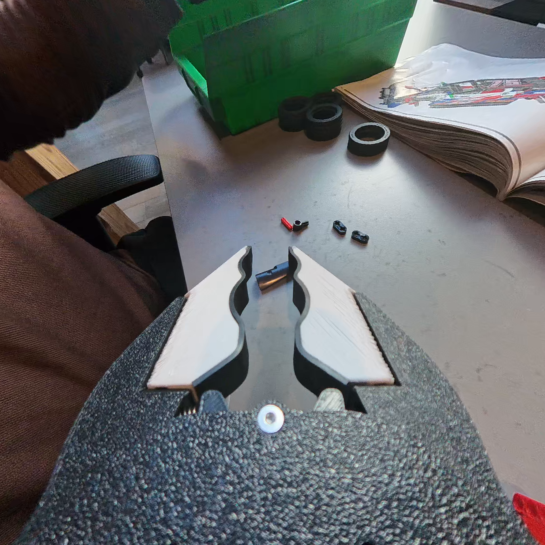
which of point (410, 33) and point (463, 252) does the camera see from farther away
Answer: point (410, 33)
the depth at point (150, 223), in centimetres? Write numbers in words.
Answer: forty-one centimetres
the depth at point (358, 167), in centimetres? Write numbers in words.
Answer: twenty-five centimetres
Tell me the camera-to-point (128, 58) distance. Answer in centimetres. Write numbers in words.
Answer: twenty-seven centimetres
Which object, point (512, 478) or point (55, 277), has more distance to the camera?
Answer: point (55, 277)
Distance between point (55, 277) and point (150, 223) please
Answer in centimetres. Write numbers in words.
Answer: twenty-four centimetres
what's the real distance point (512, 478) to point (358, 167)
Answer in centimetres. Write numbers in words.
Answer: twenty-six centimetres
